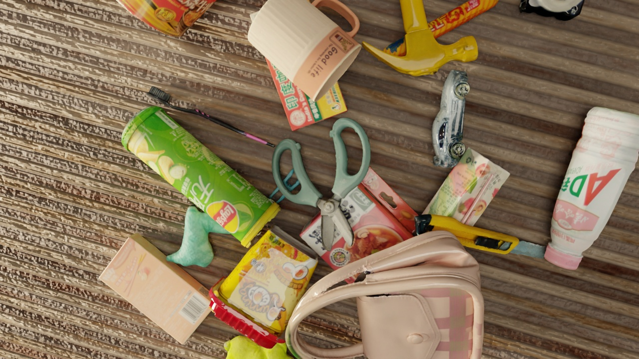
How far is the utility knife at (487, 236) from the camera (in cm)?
56.9
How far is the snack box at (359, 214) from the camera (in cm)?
60.6
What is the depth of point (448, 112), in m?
0.55
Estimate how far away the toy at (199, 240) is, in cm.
64.3
